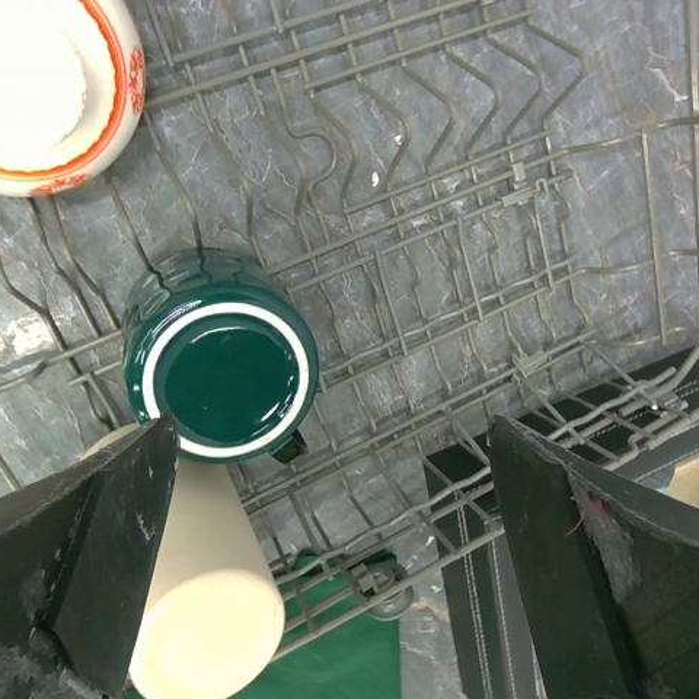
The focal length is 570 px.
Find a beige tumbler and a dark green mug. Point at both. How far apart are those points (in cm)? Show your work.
Beige tumbler: pixel (211, 629), depth ≈ 21.3 cm
Dark green mug: pixel (220, 350), depth ≈ 23.4 cm
Difference across the image ≈ 10.5 cm
Depth difference = 23.4 - 21.3 = 2.1 cm
Straight-line distance = √(difference across the image² + depth difference²) = √(10.5² + 2.1²) = 10.7 cm
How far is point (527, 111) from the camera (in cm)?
32.9
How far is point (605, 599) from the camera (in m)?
0.086
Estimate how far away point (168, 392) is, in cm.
23.1
